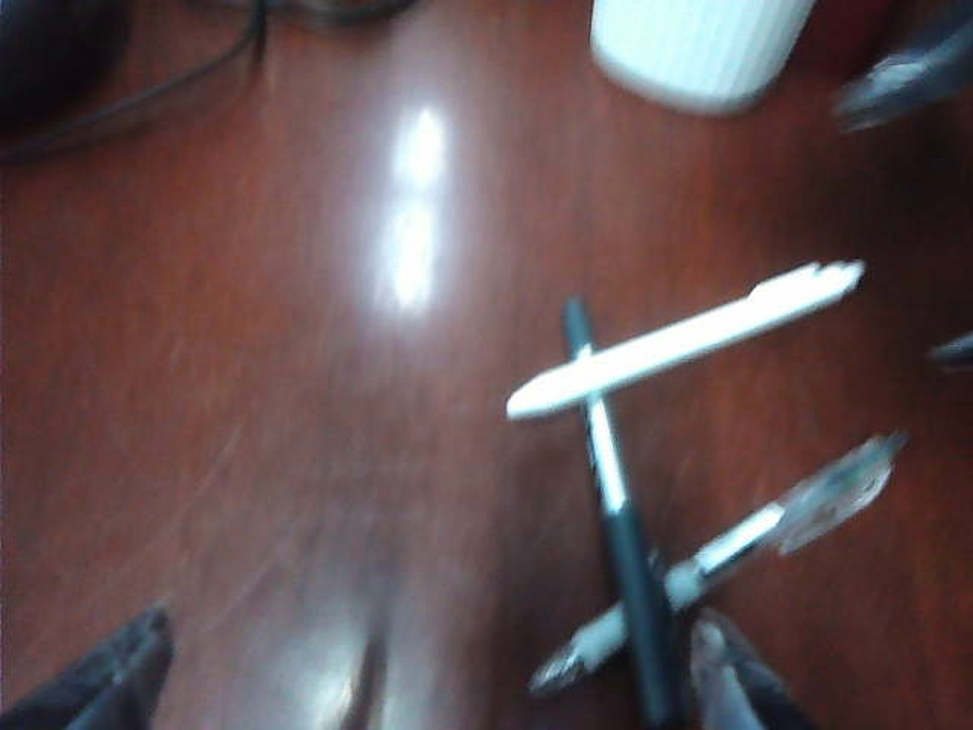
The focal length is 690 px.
Along the gripper's pointing direction, the black pen at column 616, row 519 lies ahead of the fingertips by 4 inches.
Horizontally, the black pen at column 616, row 519 is offset from the gripper to the right.
